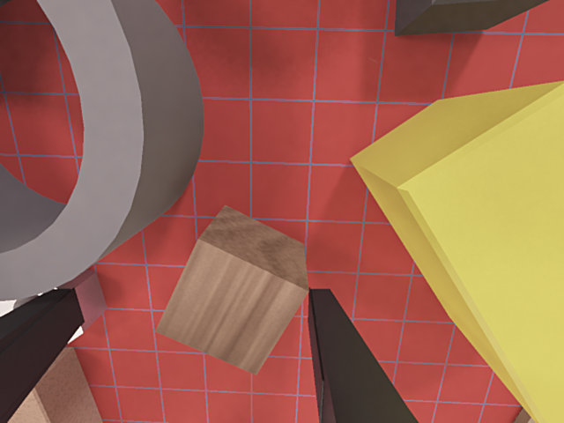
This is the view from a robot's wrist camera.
From the camera, how far is the cube @ <237, 291>? (in centimeters)
Answer:
9.0
Please compare the spot at pixel <154, 411> and the block @ <487, 226> and say which is nearer to the camera.
Answer:
block @ <487, 226>
Give me the range from the camera to the spot at pixel <236, 40>. (in centimeters)
Answer:
10.3
